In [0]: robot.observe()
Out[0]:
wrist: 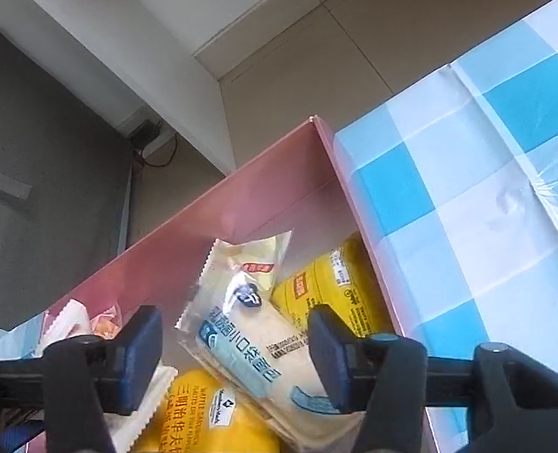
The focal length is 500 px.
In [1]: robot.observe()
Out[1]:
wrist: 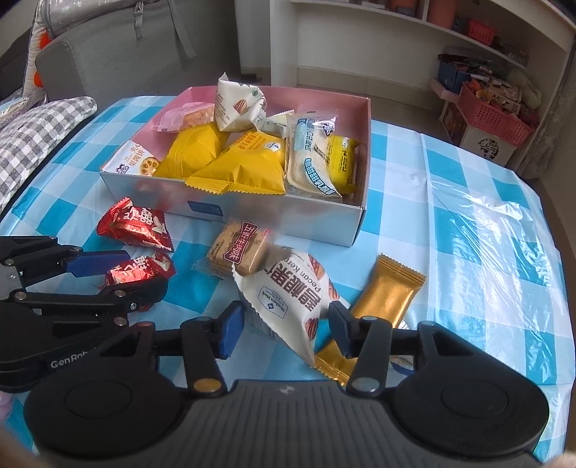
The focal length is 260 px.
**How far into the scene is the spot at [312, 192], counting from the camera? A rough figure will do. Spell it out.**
Eight inches

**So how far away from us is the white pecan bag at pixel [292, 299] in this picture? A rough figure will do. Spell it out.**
Five inches

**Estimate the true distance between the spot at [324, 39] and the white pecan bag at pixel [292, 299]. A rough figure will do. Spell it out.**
Forty-eight inches

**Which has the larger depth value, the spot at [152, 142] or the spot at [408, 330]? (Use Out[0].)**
The spot at [152, 142]

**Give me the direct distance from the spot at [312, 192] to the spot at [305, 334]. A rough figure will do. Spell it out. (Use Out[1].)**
Four inches

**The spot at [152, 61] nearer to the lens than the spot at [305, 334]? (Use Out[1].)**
No

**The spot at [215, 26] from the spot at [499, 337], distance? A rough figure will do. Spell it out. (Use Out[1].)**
Forty-four inches

